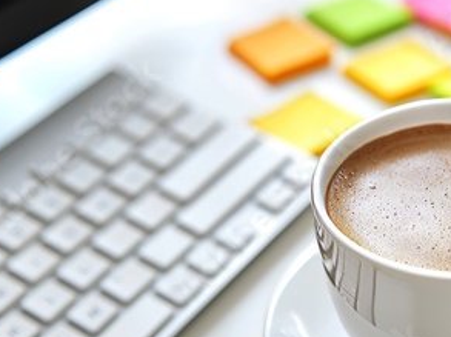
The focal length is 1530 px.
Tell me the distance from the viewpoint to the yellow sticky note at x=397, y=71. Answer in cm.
68.1 cm
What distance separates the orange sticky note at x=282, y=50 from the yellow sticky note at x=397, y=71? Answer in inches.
2.2 in
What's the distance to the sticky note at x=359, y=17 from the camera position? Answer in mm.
712 mm
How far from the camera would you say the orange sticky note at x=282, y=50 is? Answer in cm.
69.8 cm
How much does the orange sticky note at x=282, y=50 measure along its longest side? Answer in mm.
46 mm
